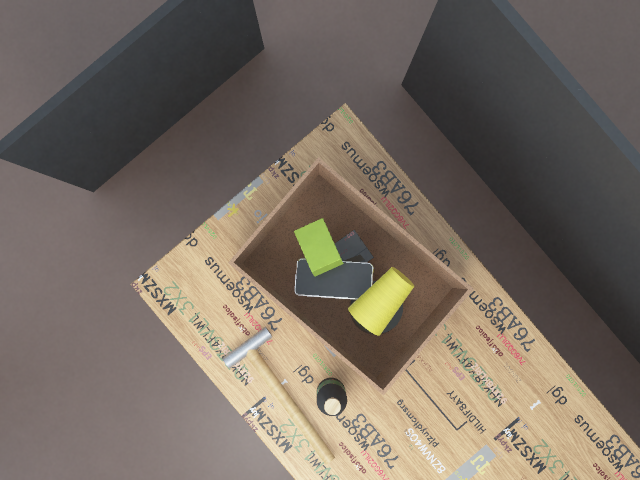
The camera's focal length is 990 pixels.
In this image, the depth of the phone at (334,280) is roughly 1.92 meters.
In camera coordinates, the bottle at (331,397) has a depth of 1.85 meters.
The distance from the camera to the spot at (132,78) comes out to 2.08 meters.
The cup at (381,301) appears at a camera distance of 1.84 meters.
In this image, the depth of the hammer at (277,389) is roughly 2.03 meters.
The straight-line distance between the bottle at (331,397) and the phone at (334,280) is 0.23 meters.
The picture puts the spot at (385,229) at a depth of 2.04 meters.
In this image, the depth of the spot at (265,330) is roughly 2.04 meters.
